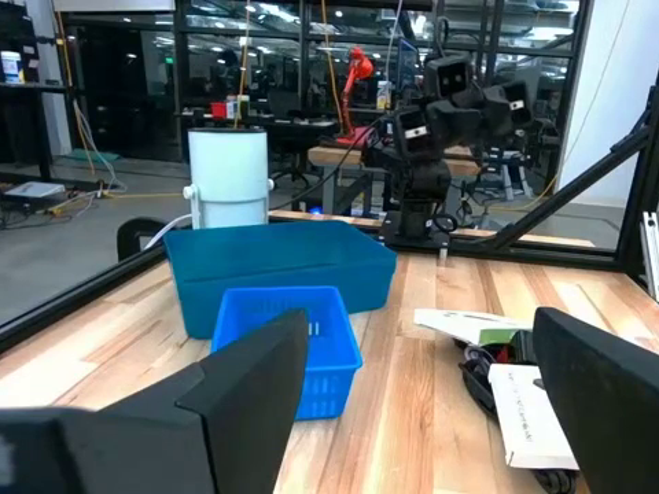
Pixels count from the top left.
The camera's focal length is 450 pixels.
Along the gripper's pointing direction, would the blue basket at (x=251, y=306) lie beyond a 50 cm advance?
No
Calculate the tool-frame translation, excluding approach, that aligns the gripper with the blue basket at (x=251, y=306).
Left 14.6 cm, down 15.2 cm
